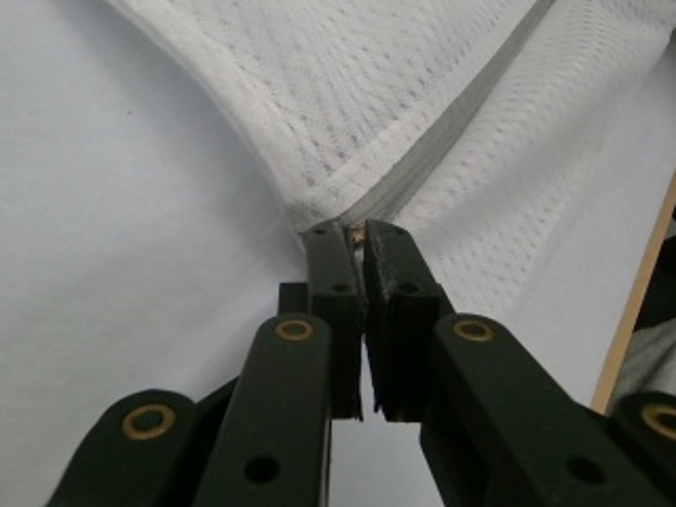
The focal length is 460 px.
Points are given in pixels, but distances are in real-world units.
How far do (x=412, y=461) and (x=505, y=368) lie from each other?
0.091 metres

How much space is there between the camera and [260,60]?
13.3 centimetres

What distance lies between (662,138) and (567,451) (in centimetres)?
29.7

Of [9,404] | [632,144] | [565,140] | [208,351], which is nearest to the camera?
[9,404]

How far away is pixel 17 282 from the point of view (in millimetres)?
96

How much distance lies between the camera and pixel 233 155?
0.426 ft

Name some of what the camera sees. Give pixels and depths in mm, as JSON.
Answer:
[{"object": "bag", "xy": [336, 72], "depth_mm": 154}]

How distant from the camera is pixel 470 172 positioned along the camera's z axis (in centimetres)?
17.5

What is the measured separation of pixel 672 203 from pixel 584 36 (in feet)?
0.350

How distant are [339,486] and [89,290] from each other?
0.085 m

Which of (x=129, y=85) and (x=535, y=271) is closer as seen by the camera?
(x=129, y=85)

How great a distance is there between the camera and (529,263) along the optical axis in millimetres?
184

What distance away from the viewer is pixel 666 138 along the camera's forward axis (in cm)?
28.4

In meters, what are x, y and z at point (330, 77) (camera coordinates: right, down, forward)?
(-0.003, -0.058, 0.151)

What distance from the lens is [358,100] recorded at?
15.5 cm

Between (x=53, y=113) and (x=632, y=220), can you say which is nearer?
(x=53, y=113)

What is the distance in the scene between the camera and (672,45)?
0.323 m

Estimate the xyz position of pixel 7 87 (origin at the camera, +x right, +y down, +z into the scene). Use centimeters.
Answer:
(-8.0, -4.0, 10.5)
